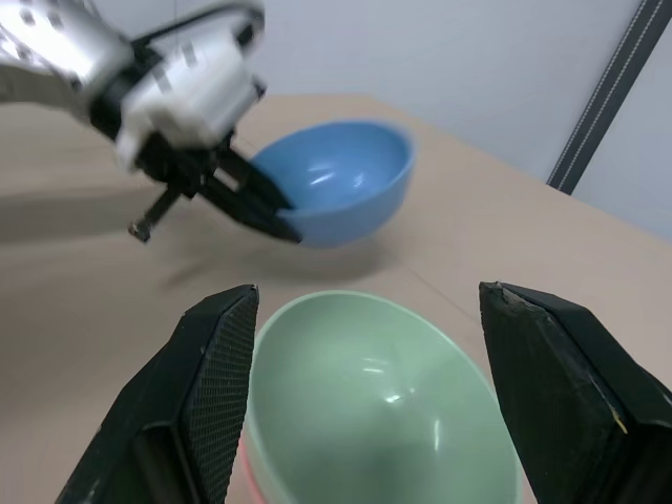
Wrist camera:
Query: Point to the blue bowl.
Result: (x=336, y=184)
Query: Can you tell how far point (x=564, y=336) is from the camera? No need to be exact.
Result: 68 mm
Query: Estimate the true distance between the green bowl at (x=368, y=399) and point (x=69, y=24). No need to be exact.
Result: 259 mm
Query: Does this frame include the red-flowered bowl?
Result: nope
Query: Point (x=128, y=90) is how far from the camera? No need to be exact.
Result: 224 mm
